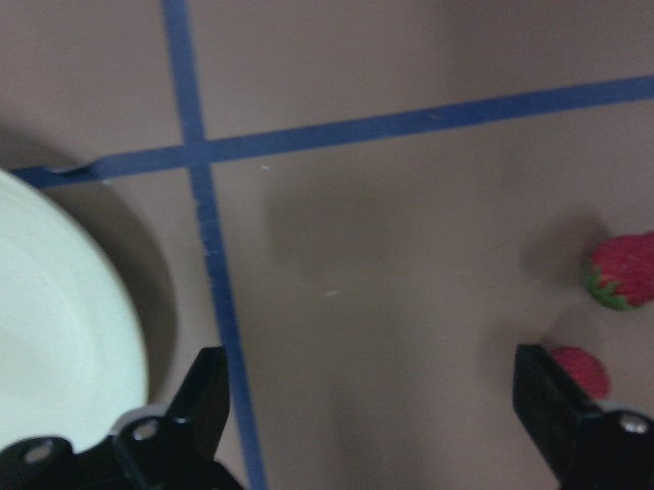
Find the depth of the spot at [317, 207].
21.0 cm

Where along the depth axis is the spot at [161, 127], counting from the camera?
19.8 cm

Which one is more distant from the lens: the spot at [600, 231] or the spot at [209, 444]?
the spot at [600, 231]

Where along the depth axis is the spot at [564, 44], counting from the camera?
19.2 cm

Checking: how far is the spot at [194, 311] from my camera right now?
22.3 cm

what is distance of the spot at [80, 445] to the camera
23.0 cm

